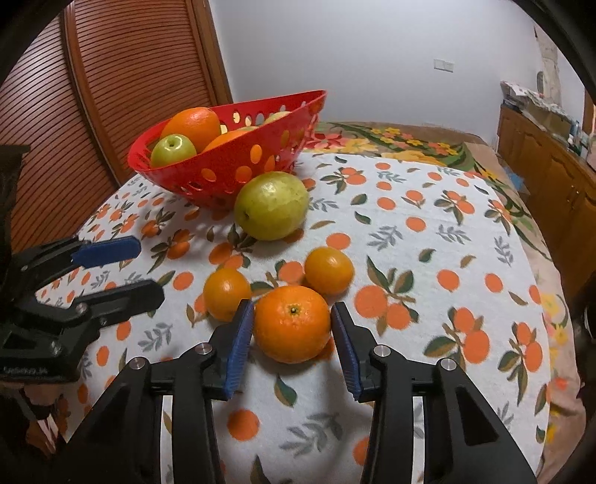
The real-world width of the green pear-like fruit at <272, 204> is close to 6.3 cm.
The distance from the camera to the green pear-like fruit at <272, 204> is 17.3 cm.
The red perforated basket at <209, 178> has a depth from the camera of 17.9 cm.
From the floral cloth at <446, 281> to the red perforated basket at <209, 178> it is 21.1 cm.
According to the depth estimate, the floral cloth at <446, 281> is 15.1 cm from the camera.
